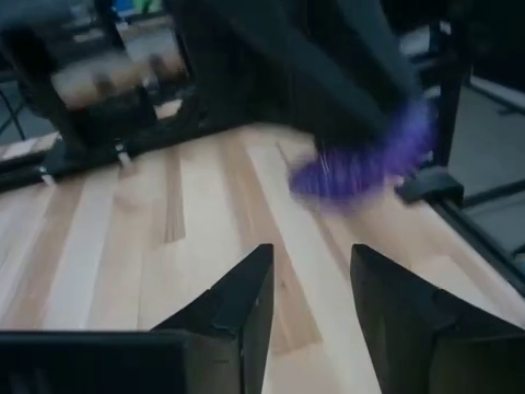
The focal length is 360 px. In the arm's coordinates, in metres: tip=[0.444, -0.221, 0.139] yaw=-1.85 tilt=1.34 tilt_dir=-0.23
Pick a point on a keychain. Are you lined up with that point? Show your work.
Keychain: pixel (368, 164)
Going straight down, the gripper lands: below the image
Gap right in the image ~ 0.018 m
Gap up in the image ~ 0.002 m
Image right, in the arm's axes = (cos(yaw), sin(yaw)) = (cos(-1.85), sin(-1.85)) = (-0.276, -0.961)
Image up, in the arm's axes = (-sin(yaw), cos(yaw)) = (0.961, -0.276)
Move = gap right * image right + gap up * image up = 0.018 * (-0.276, -0.961) + 0.002 * (0.961, -0.276) = (-0.003, -0.018) m
Target = tip + move = (0.444, -0.221) + (-0.003, -0.018) = (0.441, -0.239) m
Distance to move = sqrt((-0.003)**2 + (-0.018)**2) = 0.018 m
Lined up (within 0.02 m)? 0.018 < 0.02, so yes
